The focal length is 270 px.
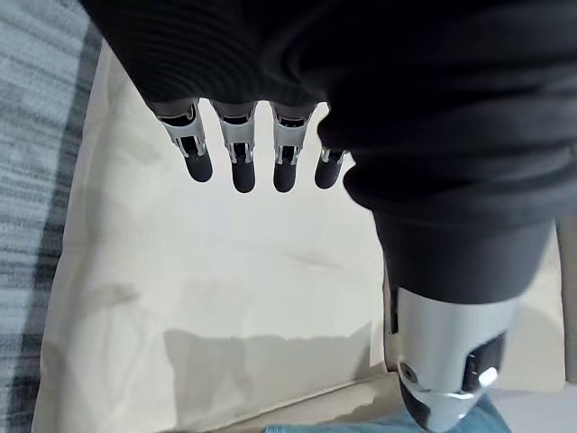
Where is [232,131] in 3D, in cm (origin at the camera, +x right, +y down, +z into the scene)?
(-3.1, -4.6, 13.4)

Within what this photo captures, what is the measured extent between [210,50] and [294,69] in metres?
0.021

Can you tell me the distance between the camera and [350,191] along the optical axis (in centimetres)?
6.5

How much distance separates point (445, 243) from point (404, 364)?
43mm

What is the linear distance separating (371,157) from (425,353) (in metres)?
0.051

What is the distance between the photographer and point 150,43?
0.063 meters

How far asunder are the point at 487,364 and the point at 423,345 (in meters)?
0.016

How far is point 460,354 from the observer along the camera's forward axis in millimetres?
66

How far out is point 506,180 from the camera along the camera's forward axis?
0.154 feet

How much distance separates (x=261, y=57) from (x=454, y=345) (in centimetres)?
8.1

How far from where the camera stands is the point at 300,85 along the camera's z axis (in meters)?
0.068

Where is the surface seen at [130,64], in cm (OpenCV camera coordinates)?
(-4.4, -4.2, 7.2)

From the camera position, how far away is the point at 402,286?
6.7cm

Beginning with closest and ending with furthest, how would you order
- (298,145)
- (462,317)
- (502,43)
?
1. (502,43)
2. (462,317)
3. (298,145)

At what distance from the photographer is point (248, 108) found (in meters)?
0.109

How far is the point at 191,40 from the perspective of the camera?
6.1 centimetres

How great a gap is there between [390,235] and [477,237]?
0.055ft

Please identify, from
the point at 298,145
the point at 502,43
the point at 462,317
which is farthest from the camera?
the point at 298,145

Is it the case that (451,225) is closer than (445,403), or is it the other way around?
(451,225)

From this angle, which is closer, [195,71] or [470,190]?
[470,190]

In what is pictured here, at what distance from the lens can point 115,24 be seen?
5.9cm

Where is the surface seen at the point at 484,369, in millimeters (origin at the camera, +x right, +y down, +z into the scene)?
(47, 36, 68)
